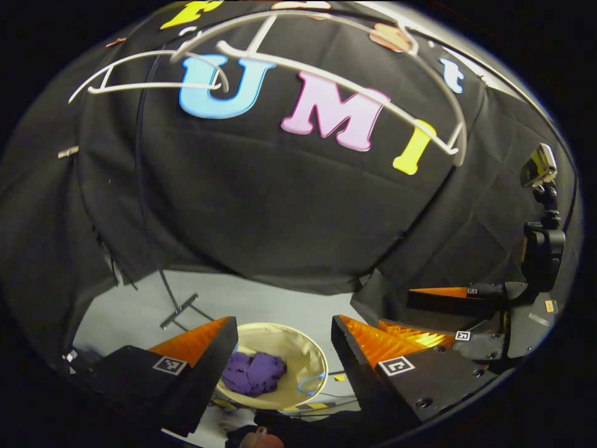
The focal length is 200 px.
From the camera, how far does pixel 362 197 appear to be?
2.650 ft

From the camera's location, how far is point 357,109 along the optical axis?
57.4 centimetres

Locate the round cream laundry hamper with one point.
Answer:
[305,351]

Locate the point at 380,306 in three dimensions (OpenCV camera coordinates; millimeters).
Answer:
(493, 542, 1006)

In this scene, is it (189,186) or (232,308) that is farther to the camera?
(232,308)

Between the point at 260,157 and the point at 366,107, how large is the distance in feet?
1.451

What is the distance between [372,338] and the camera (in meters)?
0.099

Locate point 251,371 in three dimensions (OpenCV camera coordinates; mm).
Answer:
(-147, 568, 482)

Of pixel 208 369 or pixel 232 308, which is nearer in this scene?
pixel 208 369

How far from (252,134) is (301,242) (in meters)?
0.575

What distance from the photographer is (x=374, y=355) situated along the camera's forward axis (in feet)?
0.259

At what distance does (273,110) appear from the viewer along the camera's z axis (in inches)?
21.62

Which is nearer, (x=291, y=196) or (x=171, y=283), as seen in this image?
(x=291, y=196)

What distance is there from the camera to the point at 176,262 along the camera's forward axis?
0.984 meters

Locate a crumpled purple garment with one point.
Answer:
(253, 373)

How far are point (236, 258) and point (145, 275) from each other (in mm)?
700

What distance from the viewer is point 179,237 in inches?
33.02

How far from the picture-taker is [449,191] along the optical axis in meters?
0.831

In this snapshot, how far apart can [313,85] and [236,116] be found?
0.281 m
